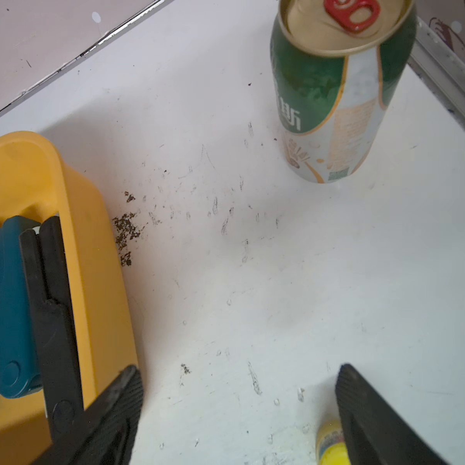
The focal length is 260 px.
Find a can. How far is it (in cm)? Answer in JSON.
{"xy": [340, 44], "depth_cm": 10.7}
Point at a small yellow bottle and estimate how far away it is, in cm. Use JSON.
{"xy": [330, 436], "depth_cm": 15.5}
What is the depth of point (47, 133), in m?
0.295
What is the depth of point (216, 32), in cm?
27.3
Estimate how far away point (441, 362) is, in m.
0.168
